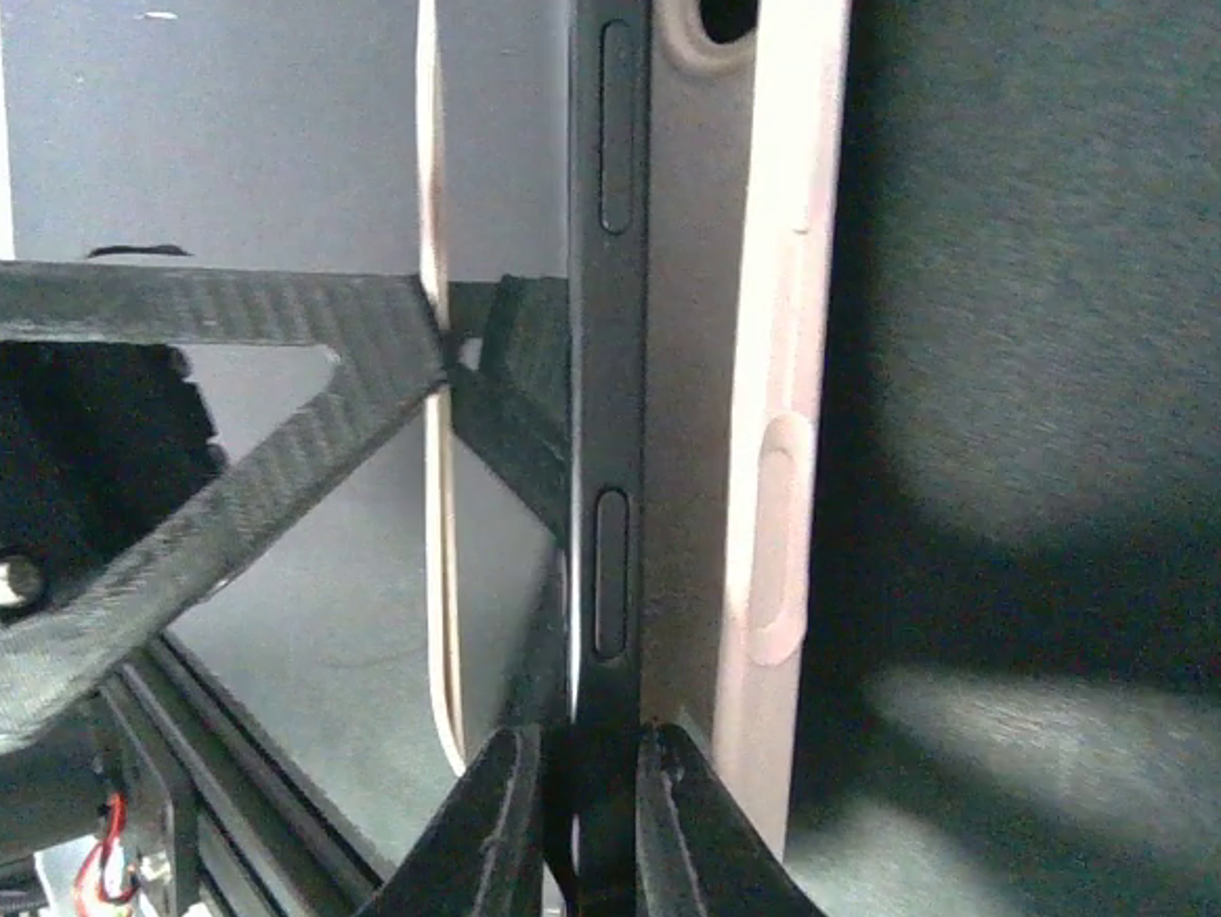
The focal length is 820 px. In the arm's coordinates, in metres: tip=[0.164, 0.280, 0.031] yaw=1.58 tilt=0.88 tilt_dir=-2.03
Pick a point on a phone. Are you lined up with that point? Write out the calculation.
Phone: pixel (804, 13)
Where the gripper would land if lowered straight down: (725, 711)
Error right in the image: about 0.021 m
Error up in the image: about 0.080 m
Image right, in the arm's axes = (cos(yaw), sin(yaw)) = (cos(1.58), sin(1.58)) = (-0.009, 1.000)
Image up, in the arm's axes = (-sin(yaw), cos(yaw)) = (-1.000, -0.009)
Move = error right * image right + error up * image up = 0.021 * (-0.009, 1.000) + 0.080 * (-1.000, -0.009) = (-0.080, 0.020) m
Target = tip + move = (0.164, 0.280) + (-0.080, 0.020) = (0.084, 0.300) m
Length of the move = sqrt((-0.080)^2 + 0.020^2) = 0.082 m
Lined up (within 0.02 m)? 0.082 >= 0.02, so no
